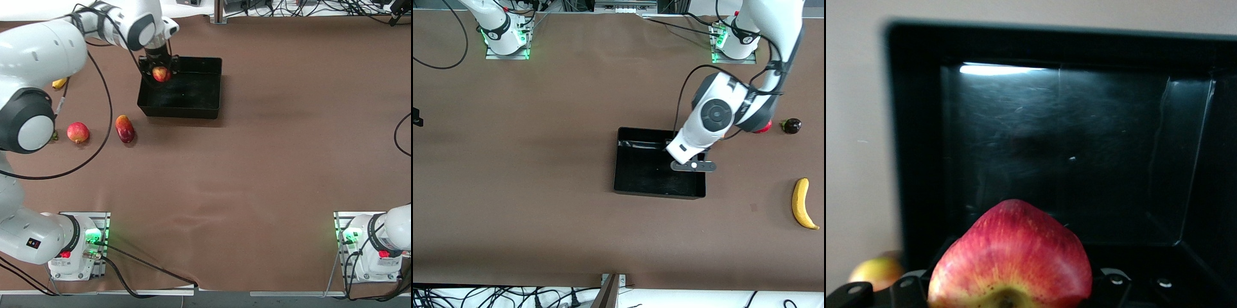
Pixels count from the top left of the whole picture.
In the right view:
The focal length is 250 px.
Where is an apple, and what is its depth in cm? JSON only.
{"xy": [1011, 256], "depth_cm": 9.2}
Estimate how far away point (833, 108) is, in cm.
27.7
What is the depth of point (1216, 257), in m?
0.27
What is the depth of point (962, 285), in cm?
9.1
